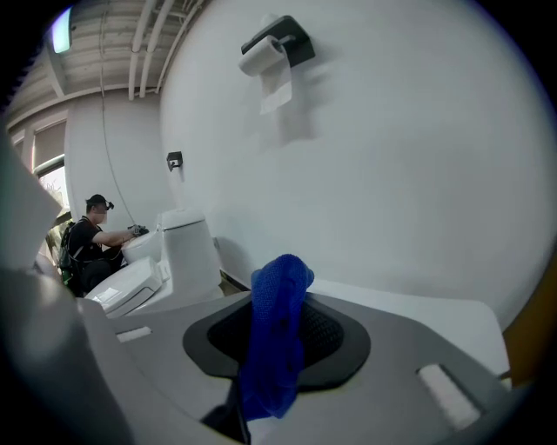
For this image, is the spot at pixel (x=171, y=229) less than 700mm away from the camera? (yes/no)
yes
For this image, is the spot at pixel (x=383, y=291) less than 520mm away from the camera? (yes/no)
yes
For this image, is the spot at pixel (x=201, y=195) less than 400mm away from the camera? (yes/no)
no
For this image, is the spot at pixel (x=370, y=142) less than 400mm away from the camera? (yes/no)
yes
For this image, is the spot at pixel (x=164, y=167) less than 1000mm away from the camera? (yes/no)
no
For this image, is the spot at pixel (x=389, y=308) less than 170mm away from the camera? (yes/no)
no
